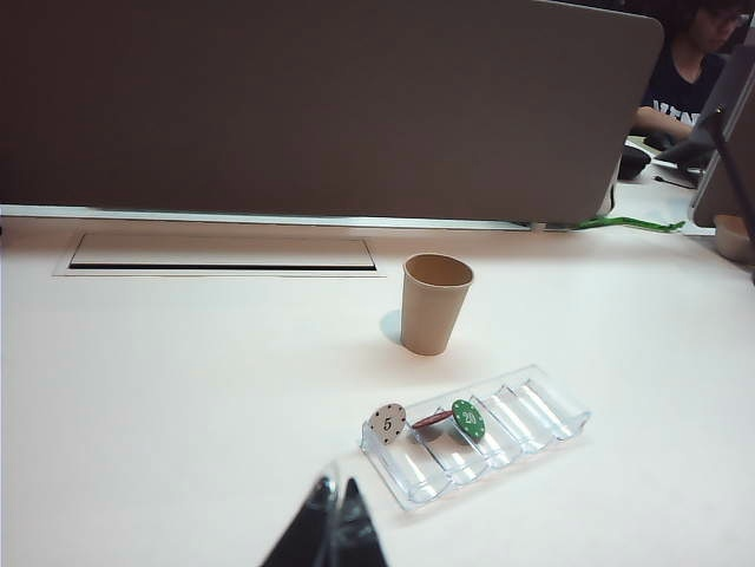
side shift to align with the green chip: 0.08 m to the right
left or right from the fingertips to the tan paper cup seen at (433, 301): Right
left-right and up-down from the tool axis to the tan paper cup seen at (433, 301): 0.05 m to the right and 0.19 m down
